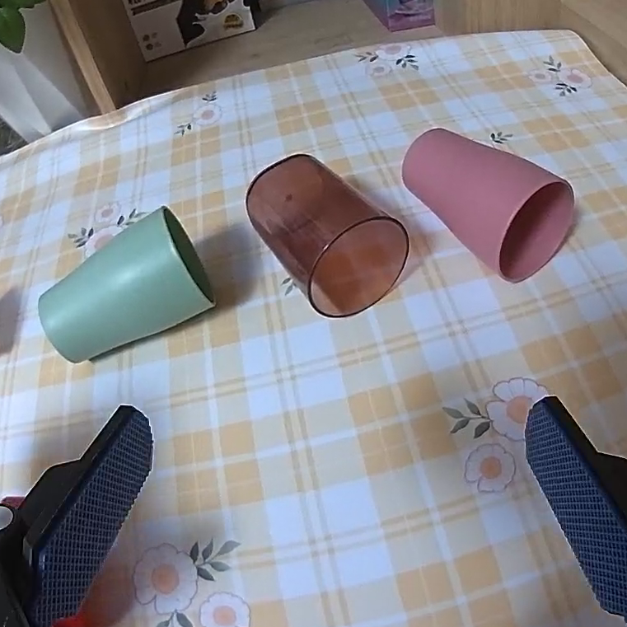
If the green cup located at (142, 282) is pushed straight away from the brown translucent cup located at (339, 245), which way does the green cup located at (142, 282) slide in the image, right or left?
left
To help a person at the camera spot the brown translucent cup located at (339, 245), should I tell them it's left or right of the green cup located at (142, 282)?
right
